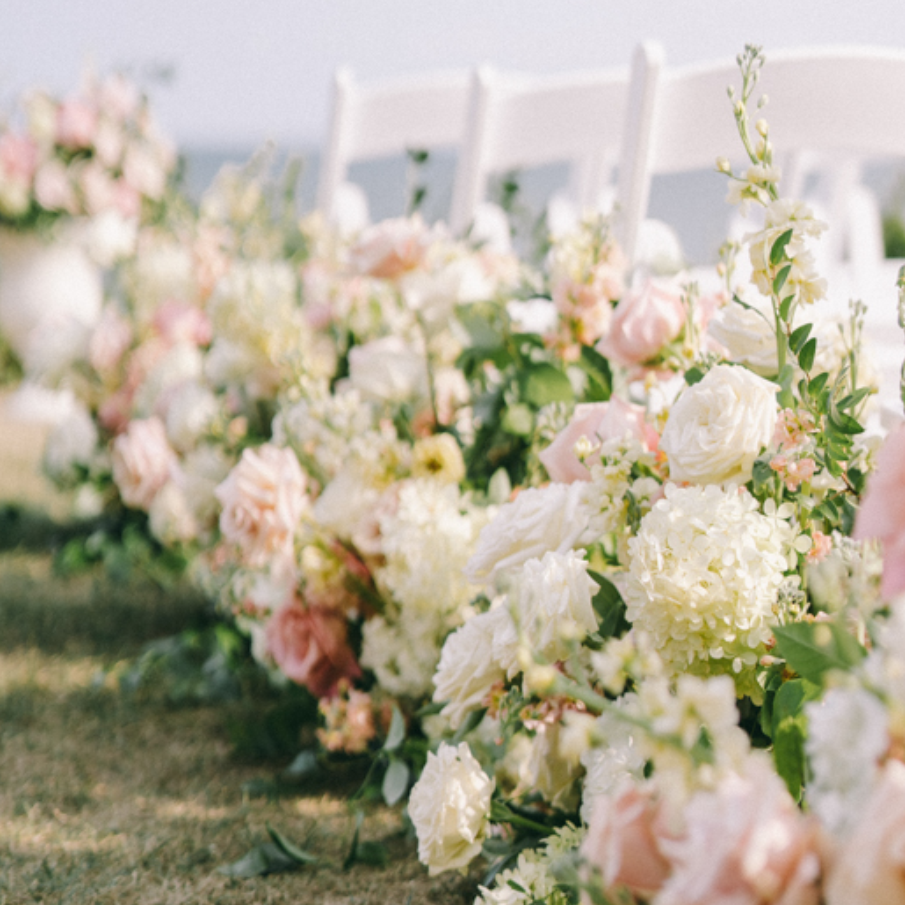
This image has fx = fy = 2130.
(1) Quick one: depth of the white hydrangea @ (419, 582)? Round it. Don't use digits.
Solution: Six feet.
